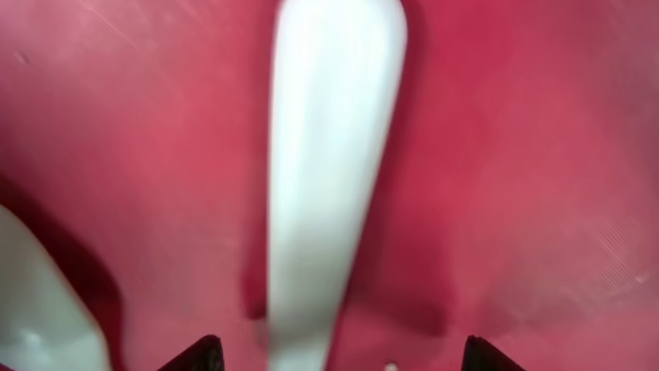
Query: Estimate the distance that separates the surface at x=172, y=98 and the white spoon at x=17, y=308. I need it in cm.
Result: around 6.6 cm
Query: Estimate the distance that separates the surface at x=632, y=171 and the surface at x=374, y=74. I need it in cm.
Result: around 5.7 cm
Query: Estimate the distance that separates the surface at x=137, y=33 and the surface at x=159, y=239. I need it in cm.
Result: around 4.6 cm
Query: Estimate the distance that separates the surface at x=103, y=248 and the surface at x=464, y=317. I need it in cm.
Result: around 8.9 cm
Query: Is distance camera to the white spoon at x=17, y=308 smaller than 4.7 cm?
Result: no
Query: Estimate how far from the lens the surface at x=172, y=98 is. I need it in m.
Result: around 0.089 m
